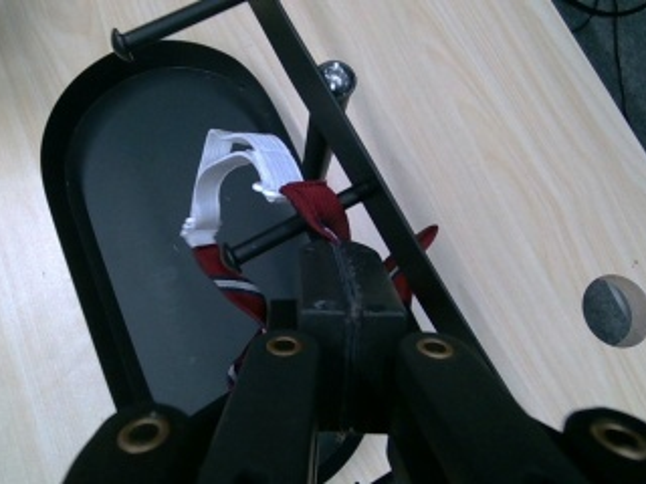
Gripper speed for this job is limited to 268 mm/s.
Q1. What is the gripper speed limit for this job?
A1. 268 mm/s

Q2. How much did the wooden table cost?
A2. The photo can't show what the table cost.

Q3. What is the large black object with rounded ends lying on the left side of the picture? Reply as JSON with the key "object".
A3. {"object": "tray"}

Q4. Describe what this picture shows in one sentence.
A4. A black gripper is at a red striped fabric strap with a white elastic section, by a black rack with pegs and a black tray on a light wooden table.

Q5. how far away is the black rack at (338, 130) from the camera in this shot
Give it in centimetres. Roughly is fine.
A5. 12 centimetres

